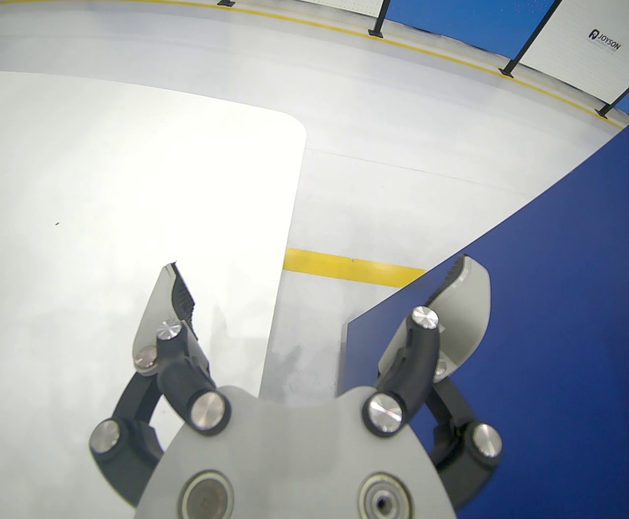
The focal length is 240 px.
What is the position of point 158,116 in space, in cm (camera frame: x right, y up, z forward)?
(-19.8, 19.0, 31.7)

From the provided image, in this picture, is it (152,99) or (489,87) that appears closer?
(152,99)

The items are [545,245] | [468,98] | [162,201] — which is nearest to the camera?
[545,245]

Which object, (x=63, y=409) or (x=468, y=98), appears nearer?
(x=63, y=409)

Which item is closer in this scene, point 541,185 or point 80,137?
point 80,137

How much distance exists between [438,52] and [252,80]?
2027 mm

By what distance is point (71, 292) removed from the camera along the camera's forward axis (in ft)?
0.66

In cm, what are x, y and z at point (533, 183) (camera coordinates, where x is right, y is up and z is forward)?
(152.9, 46.2, 142.2)

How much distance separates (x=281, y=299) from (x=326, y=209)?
470 millimetres

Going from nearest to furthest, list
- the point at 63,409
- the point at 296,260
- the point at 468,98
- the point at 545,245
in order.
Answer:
the point at 63,409, the point at 545,245, the point at 296,260, the point at 468,98

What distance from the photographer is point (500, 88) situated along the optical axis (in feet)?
6.65

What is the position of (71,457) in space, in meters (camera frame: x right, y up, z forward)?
(-0.162, -0.144, 0.150)

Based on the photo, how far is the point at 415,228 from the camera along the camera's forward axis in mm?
1114

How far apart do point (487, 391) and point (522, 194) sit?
1.72 m

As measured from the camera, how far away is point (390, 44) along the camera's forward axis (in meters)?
2.08

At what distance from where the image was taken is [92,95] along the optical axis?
0.32m

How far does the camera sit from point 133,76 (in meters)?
1.41

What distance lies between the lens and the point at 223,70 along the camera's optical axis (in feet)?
5.04

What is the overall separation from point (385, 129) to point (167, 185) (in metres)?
1.54

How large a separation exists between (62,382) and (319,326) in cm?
76.4

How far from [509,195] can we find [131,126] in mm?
1818

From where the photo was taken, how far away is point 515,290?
0.21 metres

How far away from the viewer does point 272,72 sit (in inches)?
62.81
